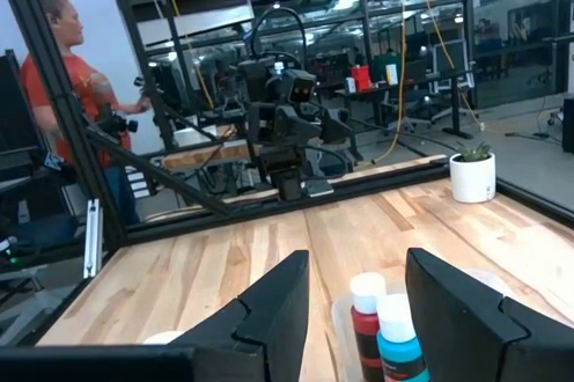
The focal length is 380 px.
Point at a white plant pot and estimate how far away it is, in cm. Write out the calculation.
Position in the image: (473, 174)
Edges: (452, 178), (495, 177)
Size in the image = √((495 - 452)² + (178 - 177)²) = 43 px
Physical size ≈ 7.2 cm
Depth = focal length · physical size / size in the image = 380 · 7.2 / 43 = 63.6 cm
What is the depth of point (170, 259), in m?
0.654
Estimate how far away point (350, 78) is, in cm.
416.6
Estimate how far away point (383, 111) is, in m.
4.724
